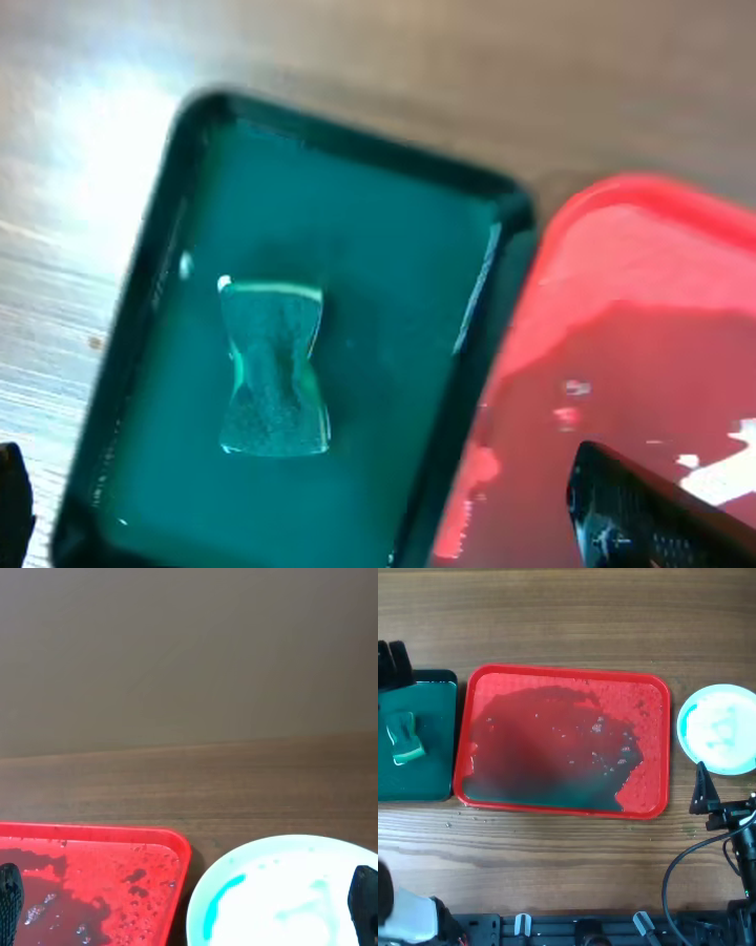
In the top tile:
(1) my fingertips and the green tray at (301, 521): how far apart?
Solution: 9 inches.
